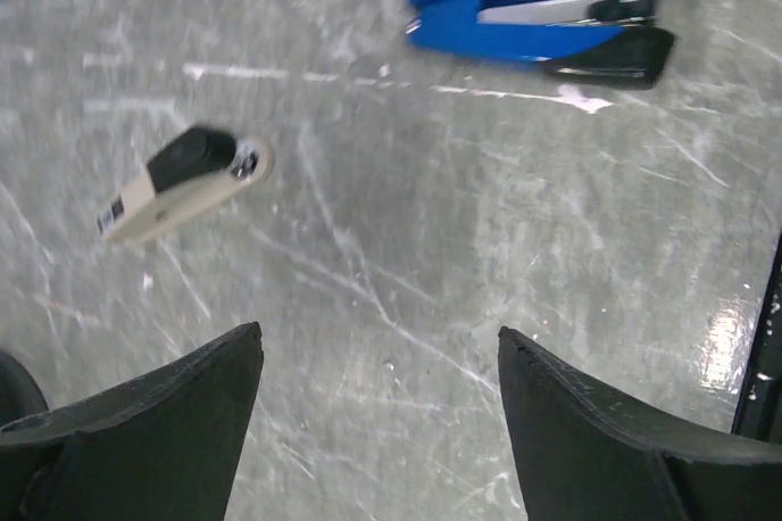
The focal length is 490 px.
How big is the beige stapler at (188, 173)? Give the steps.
Physical size ≈ 14.3 cm
Edges: (98, 224), (257, 136)
Size in pixels = √((257 - 98)² + (224 - 136)²) = 182 px
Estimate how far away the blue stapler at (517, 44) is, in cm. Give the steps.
Physical size ≈ 14.5 cm
Edges: (413, 44), (673, 44)
Size in pixels = 673 - 413 = 260 px
Depth = focal length · physical size / size in pixels = 490 · 14.5 / 260 = 27.3 cm
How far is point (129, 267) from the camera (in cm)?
41.8
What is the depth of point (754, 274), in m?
0.276
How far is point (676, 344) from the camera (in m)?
0.288
